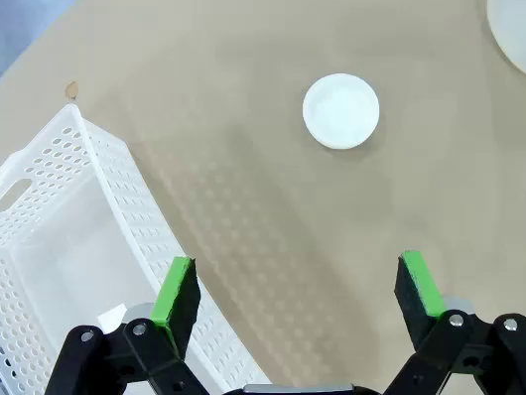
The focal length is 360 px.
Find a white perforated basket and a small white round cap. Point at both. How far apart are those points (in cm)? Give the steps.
White perforated basket: pixel (43, 217), depth ≈ 26.7 cm
Small white round cap: pixel (340, 112), depth ≈ 24.9 cm
Gap across the image ≈ 27.6 cm
Depth gap = 26.7 - 24.9 = 1.8 cm
Straight-line distance = √(gap across the image² + depth gap²) = √(27.6² + 1.8²) = 27.7 cm
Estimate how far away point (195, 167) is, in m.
0.263
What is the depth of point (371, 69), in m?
0.260
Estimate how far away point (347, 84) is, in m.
0.253
